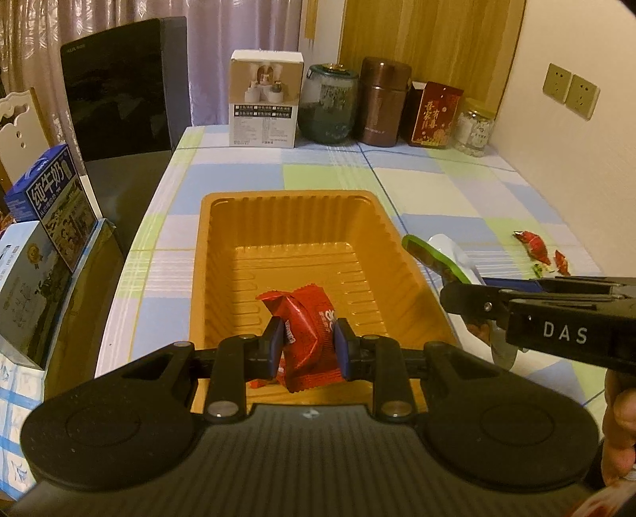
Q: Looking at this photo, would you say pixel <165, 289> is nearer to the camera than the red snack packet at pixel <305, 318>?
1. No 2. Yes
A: 1
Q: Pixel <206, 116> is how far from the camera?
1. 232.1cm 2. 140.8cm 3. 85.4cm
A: 2
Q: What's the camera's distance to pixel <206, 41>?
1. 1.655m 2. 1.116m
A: 2
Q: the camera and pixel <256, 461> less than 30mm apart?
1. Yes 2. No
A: 2
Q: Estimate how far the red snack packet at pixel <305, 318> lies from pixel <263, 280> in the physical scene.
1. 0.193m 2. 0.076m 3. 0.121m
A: 1
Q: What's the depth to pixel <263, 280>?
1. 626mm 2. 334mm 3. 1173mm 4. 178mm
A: 2
